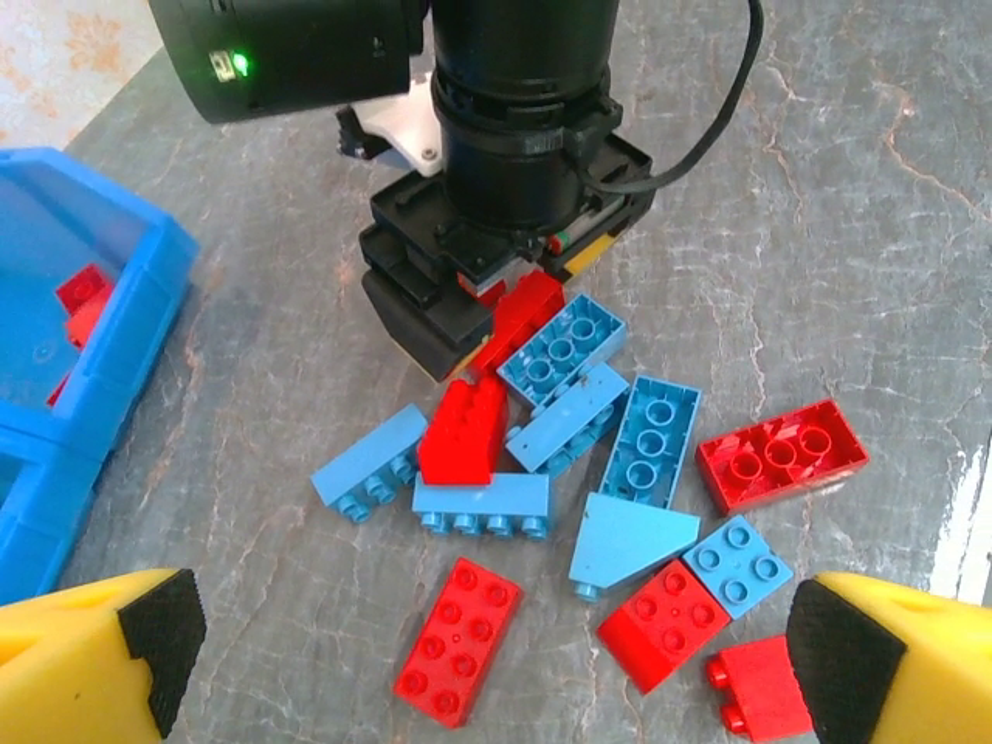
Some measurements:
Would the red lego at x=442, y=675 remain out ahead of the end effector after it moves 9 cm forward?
yes
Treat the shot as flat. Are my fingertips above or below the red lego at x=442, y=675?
The fingertips appear above the red lego at x=442, y=675 in the shot.
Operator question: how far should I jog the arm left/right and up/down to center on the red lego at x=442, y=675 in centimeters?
You'd go 2.2 cm to the left and 15.7 cm down.
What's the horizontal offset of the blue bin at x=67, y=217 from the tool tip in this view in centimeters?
Maybe 27.0 cm to the left.
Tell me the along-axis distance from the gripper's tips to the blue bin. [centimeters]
It's 31.0 cm.
